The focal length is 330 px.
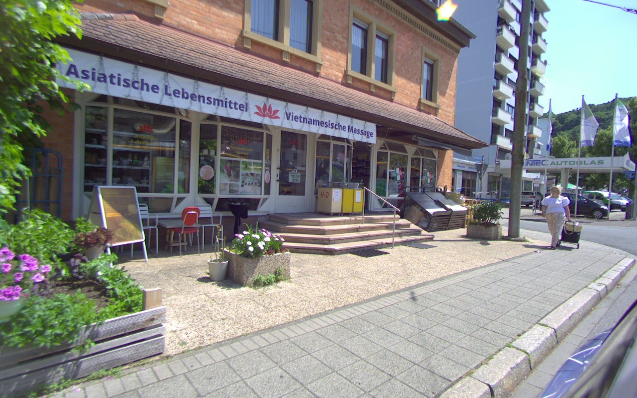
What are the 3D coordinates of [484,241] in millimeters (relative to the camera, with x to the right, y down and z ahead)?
(4686, 1225, 9051)

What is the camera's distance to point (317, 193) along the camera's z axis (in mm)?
8924

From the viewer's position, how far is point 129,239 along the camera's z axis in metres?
5.10

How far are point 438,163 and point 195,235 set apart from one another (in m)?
10.1

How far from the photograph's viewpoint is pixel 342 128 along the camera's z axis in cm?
763

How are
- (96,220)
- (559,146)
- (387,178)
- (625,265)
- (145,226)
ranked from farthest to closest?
1. (559,146)
2. (387,178)
3. (625,265)
4. (145,226)
5. (96,220)

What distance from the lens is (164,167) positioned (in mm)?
6571

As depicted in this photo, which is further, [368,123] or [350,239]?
[368,123]

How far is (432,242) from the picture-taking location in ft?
28.0

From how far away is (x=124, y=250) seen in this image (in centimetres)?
590

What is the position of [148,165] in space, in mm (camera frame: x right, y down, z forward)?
(-3179, -555, 6333)

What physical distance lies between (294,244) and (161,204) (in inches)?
109

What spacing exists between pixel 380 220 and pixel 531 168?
36.1 m

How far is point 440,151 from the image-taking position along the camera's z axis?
530 inches

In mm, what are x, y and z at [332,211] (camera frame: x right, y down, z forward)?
(466, 412, 8448)

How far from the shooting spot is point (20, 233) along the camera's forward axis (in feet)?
11.2

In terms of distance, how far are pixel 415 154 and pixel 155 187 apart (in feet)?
37.7

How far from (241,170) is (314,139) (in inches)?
94.9

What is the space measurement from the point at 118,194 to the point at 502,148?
3664 cm

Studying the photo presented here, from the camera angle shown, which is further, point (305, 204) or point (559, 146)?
point (559, 146)

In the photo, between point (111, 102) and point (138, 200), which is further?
point (111, 102)

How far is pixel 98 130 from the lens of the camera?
19.3 ft

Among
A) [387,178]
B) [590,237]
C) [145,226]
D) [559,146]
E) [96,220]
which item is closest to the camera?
[96,220]
